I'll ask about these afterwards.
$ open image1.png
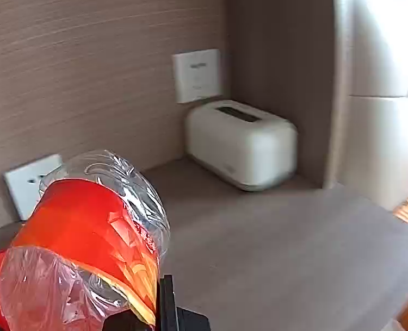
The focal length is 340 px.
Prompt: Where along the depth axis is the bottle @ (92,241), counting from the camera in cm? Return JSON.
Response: {"answer_cm": 10.0}

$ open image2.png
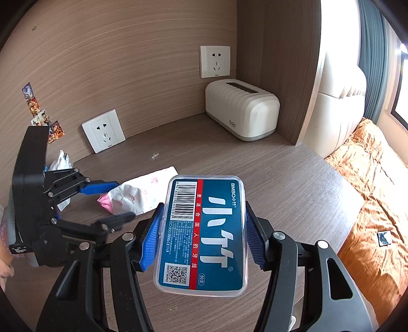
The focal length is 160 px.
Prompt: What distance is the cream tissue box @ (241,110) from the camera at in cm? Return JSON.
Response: {"answer_cm": 27.4}

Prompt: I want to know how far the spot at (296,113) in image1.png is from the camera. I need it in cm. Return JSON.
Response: {"answer_cm": 49.7}

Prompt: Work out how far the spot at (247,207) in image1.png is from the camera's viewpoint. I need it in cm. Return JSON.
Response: {"answer_cm": 46.4}

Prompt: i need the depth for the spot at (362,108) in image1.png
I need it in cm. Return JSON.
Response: {"answer_cm": 63.2}

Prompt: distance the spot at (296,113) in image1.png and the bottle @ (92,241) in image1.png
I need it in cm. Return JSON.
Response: {"answer_cm": 44.8}

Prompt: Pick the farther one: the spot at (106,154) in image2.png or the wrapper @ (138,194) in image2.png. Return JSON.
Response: {"answer": "spot at (106,154) in image2.png"}

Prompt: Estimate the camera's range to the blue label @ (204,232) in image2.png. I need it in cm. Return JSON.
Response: {"answer_cm": 8.8}

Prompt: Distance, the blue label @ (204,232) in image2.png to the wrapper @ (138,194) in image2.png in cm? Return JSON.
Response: {"answer_cm": 13.6}

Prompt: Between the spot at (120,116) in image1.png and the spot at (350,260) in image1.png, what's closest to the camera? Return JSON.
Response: {"answer": "spot at (350,260) in image1.png"}

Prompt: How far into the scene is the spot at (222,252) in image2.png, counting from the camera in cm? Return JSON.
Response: {"answer_cm": 8.0}

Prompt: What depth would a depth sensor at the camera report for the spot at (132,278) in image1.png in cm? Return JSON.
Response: {"answer_cm": 9.7}

